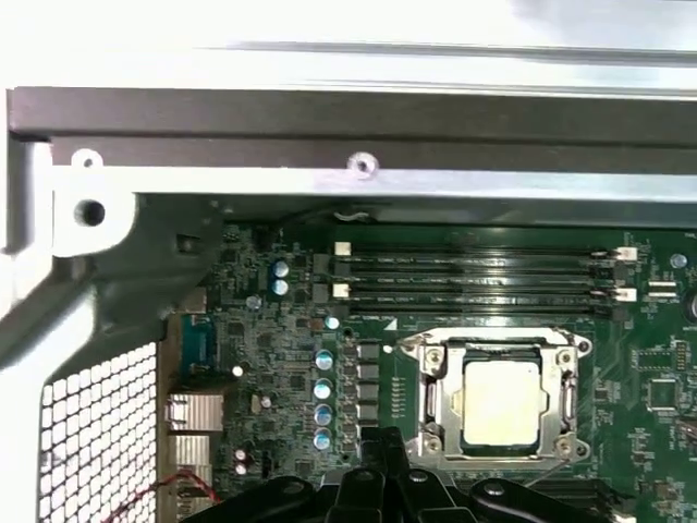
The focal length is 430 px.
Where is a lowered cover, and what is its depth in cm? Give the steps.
Position in the image: (436, 396)
Edges: (418, 399), (576, 399)
Size in pixels = 576 - 418 = 158 px
Real size ≈ 8.3 cm
Depth = focal length · real size / size in pixels = 430 · 8.3 / 158 = 22.6 cm
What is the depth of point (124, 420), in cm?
16.1
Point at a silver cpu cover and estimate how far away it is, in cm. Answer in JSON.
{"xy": [566, 396], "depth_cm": 22.4}
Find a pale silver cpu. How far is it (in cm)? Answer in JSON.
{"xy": [501, 400], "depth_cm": 22.1}
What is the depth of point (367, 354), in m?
0.220
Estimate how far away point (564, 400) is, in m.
0.224
